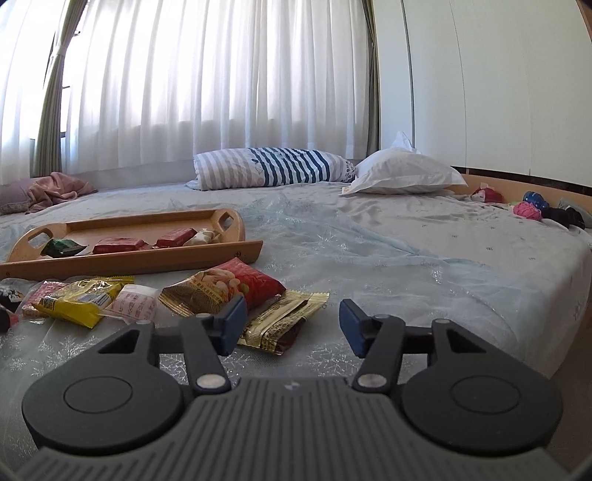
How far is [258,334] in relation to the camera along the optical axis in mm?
161

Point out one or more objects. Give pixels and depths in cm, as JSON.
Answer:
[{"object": "gold-and-brown wrapper", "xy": [283, 320], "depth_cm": 17.6}]

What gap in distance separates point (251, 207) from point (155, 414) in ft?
1.768

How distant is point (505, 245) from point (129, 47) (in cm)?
214.7

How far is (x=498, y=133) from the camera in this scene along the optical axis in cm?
90.8

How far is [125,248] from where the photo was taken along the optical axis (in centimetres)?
30.5

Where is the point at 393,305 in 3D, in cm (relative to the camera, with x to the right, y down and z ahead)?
(7.9, 5.5, 20.4)

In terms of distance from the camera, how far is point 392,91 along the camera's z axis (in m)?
1.548

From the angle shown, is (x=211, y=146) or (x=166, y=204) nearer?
(x=166, y=204)

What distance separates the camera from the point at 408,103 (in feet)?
4.682

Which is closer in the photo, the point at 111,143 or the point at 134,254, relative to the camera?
the point at 134,254

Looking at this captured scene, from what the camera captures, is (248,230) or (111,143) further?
(111,143)

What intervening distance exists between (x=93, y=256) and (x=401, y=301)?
317 mm

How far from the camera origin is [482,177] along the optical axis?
1.031m

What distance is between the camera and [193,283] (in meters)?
0.187

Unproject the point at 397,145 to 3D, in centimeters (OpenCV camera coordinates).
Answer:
(63.0, -54.8, 153.5)

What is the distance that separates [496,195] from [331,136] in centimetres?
124.1

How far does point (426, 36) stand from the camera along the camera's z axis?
1.140m
